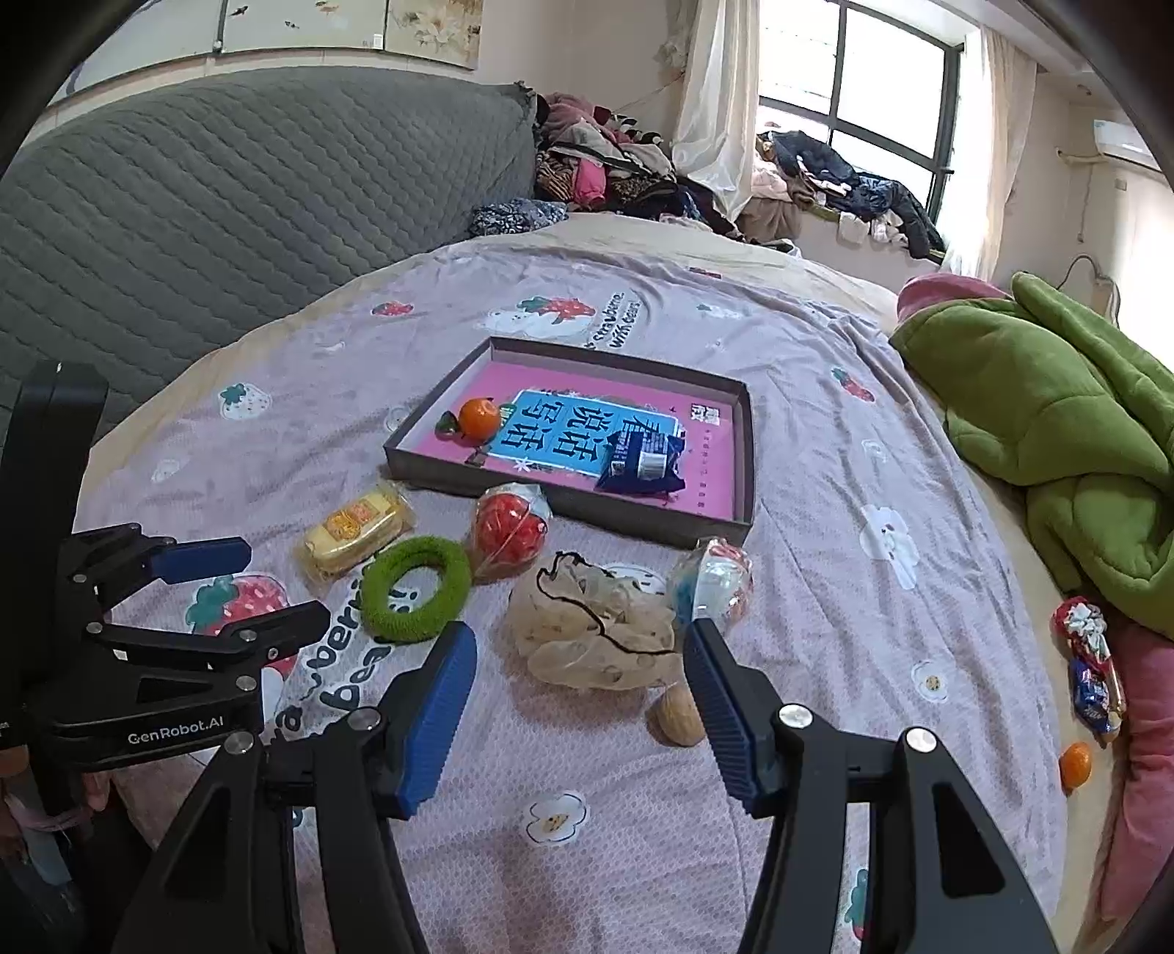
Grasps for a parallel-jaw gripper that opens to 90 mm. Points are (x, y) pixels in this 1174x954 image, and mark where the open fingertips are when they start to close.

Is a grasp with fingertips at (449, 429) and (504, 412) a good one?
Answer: Yes

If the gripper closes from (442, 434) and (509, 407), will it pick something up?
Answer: Yes

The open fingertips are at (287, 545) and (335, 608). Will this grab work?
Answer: No

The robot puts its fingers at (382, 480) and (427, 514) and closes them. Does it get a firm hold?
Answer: No

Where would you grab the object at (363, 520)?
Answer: [[337, 506], [392, 549]]

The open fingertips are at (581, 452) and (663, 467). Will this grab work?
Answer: No

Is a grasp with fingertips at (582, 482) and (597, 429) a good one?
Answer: No

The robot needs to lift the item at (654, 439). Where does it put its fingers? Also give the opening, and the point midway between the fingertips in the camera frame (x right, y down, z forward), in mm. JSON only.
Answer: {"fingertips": [[600, 455], [688, 470]], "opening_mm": 75, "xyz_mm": [52, -43, 376]}

